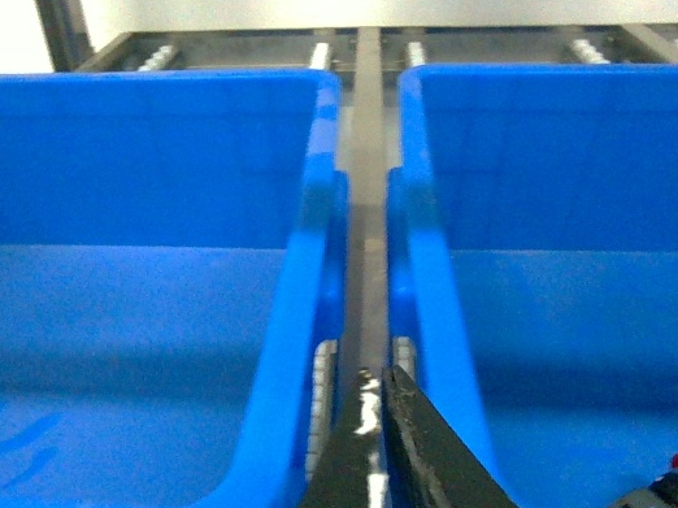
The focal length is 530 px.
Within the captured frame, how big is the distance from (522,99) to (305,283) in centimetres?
25.2

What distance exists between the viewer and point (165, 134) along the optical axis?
1.283ft

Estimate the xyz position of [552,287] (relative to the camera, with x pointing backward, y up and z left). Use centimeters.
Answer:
(-42.2, -2.7, -17.1)

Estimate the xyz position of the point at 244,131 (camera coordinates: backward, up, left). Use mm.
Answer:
(-386, 90, 70)

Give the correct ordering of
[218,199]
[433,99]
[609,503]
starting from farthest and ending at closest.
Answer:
[218,199]
[433,99]
[609,503]

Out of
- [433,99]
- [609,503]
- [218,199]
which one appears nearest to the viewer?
[609,503]

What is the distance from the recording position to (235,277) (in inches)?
17.09

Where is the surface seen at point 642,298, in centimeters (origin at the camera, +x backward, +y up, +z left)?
(-41.4, -3.5, -23.9)

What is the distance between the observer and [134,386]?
0.360 metres

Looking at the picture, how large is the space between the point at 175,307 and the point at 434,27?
0.785m

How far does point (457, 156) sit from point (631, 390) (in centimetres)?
20.4

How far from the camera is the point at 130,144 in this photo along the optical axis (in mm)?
399

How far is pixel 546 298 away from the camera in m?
0.414

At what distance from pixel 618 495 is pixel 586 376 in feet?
0.284

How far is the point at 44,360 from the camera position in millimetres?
379

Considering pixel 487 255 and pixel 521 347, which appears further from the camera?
pixel 487 255

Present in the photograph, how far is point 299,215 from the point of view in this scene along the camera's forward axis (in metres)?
0.235

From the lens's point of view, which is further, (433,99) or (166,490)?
(433,99)

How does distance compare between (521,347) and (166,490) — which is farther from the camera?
(521,347)

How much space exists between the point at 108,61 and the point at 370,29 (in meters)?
0.456

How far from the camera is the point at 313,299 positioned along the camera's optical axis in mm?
188

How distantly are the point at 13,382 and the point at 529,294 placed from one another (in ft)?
1.283

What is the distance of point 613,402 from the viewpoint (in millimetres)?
347
